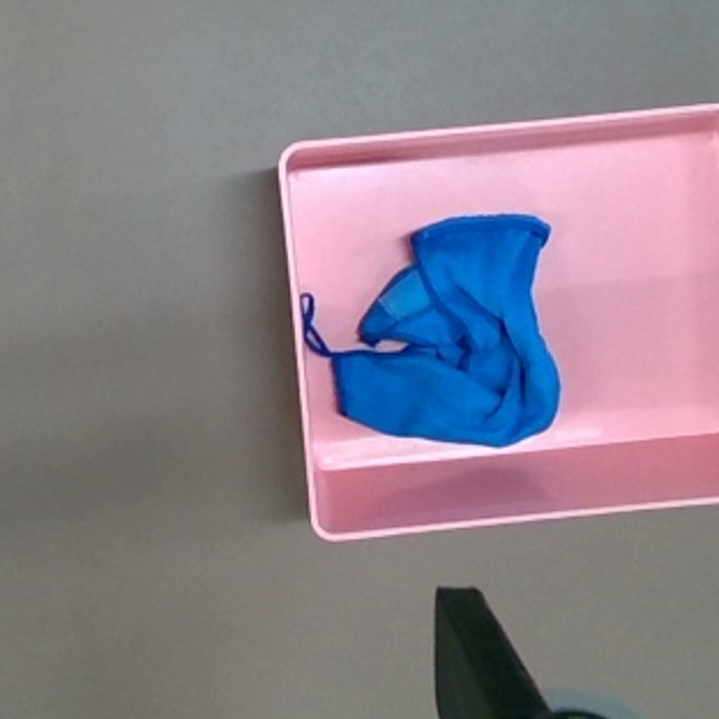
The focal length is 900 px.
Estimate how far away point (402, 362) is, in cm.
61.8
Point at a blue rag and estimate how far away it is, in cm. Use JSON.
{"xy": [473, 376], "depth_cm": 61.4}
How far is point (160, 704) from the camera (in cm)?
66.5
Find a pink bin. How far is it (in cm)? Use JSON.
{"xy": [683, 268], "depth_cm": 62.4}
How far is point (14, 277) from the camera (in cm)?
63.0
